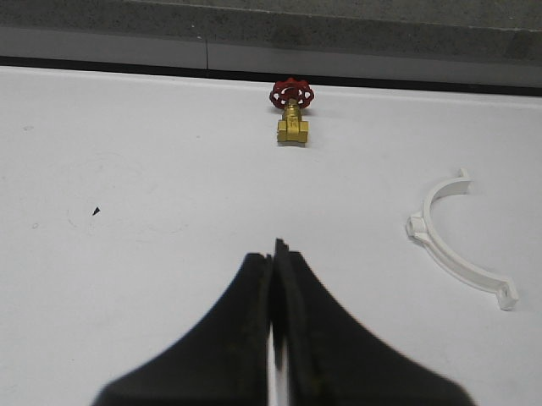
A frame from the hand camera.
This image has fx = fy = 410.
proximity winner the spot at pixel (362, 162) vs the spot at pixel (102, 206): The spot at pixel (102, 206)
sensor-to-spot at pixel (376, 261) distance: 14.6 inches
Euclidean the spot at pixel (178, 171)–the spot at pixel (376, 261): 8.5 inches
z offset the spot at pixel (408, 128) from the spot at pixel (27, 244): 5.7 inches
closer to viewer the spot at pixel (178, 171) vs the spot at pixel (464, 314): The spot at pixel (464, 314)
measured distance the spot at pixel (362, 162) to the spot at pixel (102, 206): 10.7 inches
